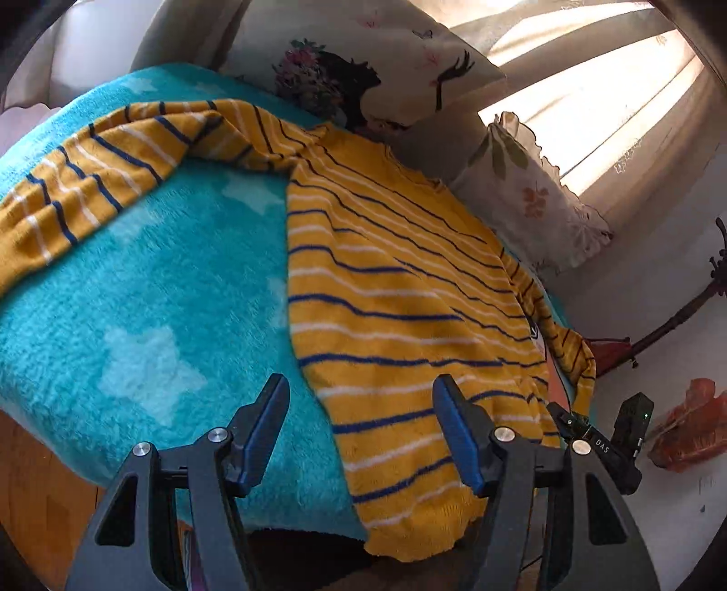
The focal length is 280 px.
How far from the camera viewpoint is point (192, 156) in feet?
0.606

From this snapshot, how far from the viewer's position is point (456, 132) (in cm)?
44.8

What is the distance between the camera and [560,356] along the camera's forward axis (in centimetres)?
43.8

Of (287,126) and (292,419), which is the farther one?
(287,126)

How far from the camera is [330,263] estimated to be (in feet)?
0.654

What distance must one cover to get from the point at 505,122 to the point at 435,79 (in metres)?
0.172

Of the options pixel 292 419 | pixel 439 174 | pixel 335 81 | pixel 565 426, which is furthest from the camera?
pixel 439 174

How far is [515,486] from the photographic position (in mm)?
51

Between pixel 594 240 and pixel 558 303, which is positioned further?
pixel 558 303

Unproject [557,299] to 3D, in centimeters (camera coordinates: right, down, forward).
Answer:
(64.1, -1.8, 75.0)

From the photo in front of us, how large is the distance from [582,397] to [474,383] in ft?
1.371

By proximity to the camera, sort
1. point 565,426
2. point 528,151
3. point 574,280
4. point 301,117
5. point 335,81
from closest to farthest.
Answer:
point 565,426 → point 335,81 → point 301,117 → point 528,151 → point 574,280

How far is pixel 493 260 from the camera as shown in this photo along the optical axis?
411 mm

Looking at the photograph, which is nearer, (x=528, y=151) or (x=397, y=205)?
(x=397, y=205)

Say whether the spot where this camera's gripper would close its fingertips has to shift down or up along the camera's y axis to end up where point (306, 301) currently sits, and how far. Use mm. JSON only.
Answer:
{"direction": "up", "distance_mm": 37}

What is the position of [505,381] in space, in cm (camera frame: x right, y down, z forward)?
(12.8, 6.7, 21.7)

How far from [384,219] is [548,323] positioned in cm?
39.1

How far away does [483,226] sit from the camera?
1.649ft

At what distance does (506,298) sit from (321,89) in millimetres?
424

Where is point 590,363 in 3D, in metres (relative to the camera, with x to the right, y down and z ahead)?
(0.459, 0.118, 0.409)

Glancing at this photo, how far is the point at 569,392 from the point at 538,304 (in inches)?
7.71

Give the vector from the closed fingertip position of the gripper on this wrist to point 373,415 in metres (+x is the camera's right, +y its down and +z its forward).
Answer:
(0.008, 0.031, 0.028)

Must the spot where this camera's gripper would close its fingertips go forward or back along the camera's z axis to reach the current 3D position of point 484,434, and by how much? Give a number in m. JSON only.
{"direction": "back", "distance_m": 0.056}

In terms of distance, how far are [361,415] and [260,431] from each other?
0.280 feet

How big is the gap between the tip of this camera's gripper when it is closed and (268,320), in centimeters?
6.9

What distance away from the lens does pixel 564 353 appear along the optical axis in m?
0.440

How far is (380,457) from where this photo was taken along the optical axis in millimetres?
145
